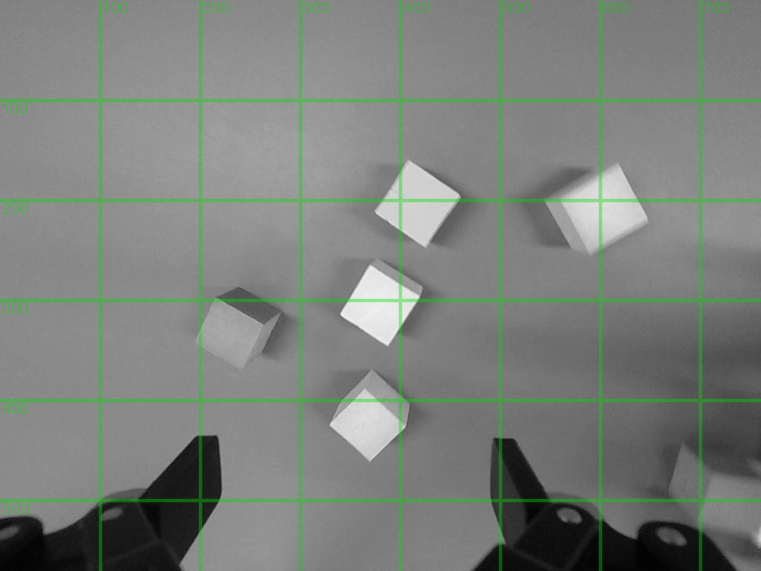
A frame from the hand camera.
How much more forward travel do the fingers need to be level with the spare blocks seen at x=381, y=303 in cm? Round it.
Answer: 31
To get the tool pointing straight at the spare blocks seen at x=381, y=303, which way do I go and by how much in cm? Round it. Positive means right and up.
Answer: [1, 2]
